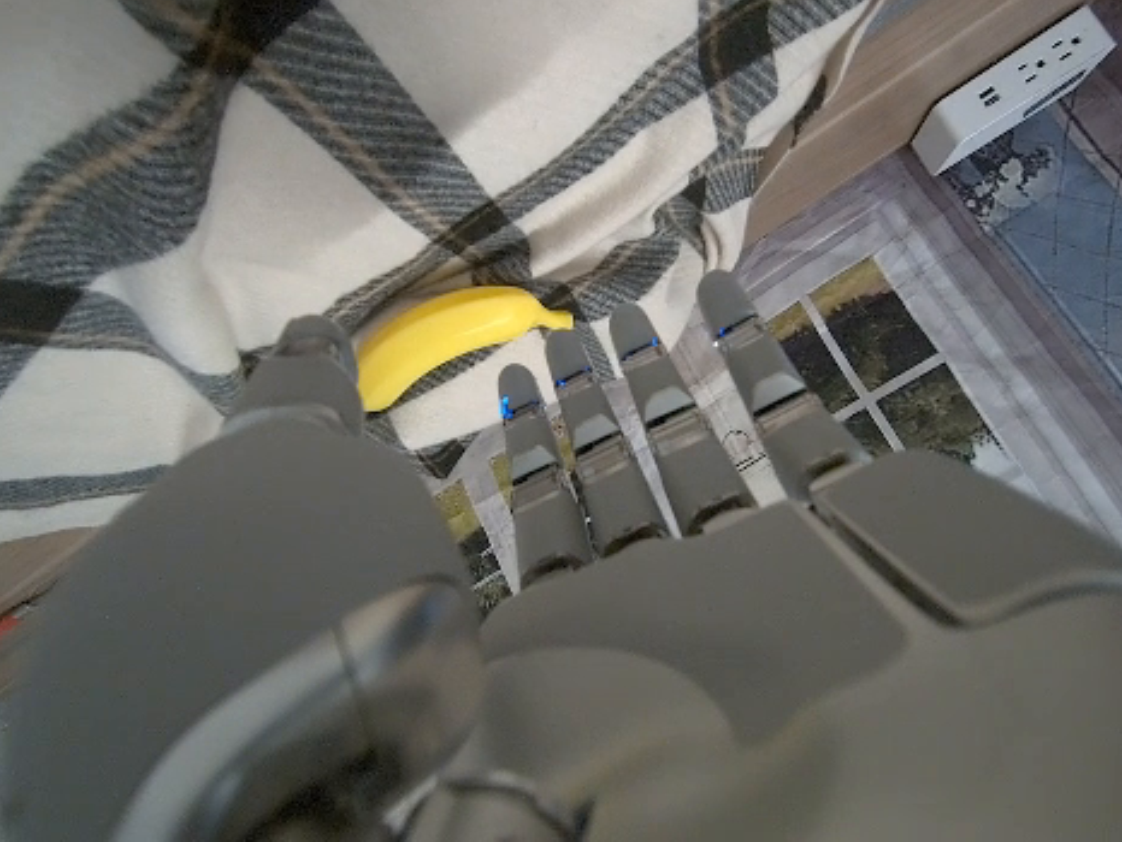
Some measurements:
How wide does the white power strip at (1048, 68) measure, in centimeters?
5.9 centimeters
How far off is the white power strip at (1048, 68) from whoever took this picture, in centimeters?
48.5 centimeters
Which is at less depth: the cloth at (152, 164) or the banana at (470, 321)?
the cloth
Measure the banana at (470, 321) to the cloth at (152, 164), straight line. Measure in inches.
7.0 inches
